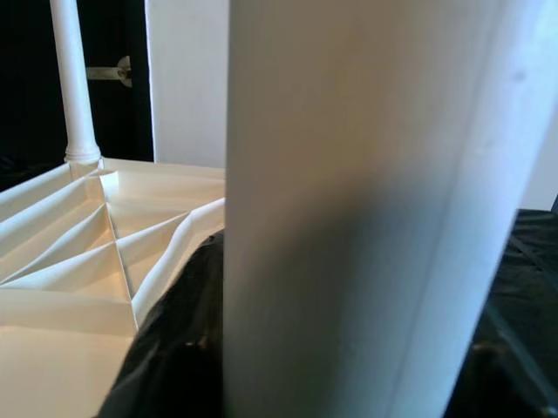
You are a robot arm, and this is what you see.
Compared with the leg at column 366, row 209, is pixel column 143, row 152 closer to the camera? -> No.
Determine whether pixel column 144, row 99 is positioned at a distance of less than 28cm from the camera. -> No.
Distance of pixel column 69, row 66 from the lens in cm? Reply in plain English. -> In this image, the depth of pixel column 69, row 66 is roughly 46.1cm.
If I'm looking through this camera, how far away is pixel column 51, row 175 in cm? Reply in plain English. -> Relative to the camera, pixel column 51, row 175 sits at a depth of 46.5cm.
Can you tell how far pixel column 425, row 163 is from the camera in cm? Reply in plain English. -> From the lens, pixel column 425, row 163 is about 5.4cm away.
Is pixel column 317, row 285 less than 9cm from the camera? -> Yes.
